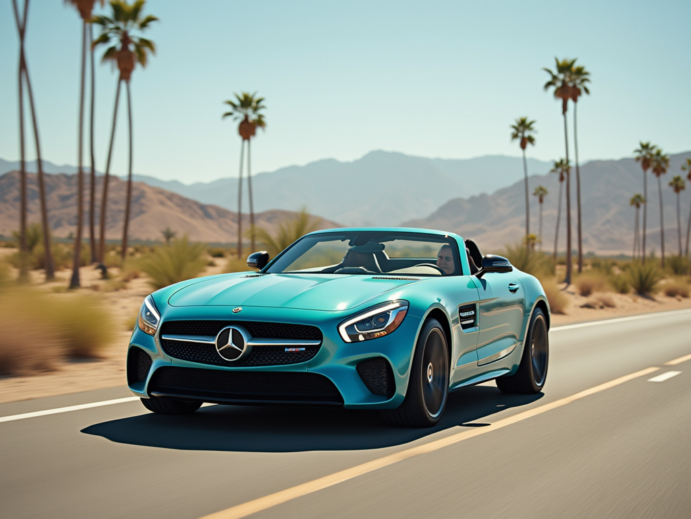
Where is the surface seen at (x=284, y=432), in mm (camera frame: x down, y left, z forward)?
(1239, 437, 6238)

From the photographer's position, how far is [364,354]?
5.82 meters

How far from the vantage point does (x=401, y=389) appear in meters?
6.00

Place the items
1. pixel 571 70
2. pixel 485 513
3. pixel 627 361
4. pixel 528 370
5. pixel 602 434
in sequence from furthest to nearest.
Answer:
pixel 571 70 > pixel 627 361 > pixel 528 370 > pixel 602 434 > pixel 485 513

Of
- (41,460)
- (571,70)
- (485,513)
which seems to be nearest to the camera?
(485,513)

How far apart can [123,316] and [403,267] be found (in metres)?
12.9

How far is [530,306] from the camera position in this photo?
8656 millimetres

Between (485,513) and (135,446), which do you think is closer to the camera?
(485,513)

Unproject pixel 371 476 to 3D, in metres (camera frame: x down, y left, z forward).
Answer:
(1.25, -0.15, 5.02)

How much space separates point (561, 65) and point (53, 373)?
45.9m

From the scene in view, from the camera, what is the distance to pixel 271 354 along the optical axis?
5.83 m

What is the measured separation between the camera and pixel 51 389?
349 inches

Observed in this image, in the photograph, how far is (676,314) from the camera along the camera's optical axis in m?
26.0

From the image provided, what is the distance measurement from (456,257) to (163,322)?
276cm

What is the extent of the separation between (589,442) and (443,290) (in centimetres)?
155

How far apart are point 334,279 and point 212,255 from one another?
172 ft

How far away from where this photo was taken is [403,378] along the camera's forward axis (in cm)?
598

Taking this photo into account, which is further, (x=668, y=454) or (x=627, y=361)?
(x=627, y=361)

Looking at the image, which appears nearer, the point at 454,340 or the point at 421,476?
the point at 421,476

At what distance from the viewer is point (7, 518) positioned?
13.4 ft

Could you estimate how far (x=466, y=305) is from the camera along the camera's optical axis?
709 centimetres

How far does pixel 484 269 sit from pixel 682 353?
724 centimetres

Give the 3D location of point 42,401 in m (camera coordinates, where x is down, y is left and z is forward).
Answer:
(1.26, 2.68, 7.71)
